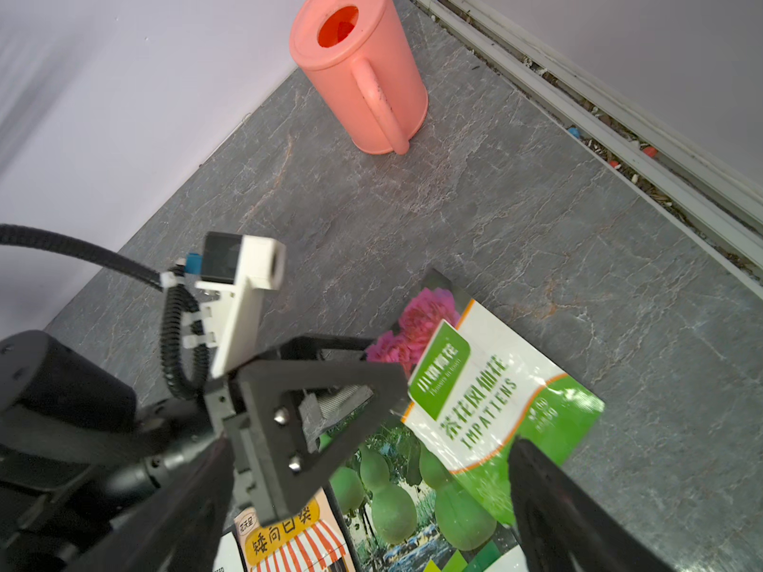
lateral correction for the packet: Right.
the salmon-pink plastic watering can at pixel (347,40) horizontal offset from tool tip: Left by 2 cm.
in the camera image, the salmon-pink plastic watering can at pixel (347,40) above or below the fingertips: Above.
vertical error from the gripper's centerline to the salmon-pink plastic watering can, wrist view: Up by 13 cm.
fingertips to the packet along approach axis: 11 cm.
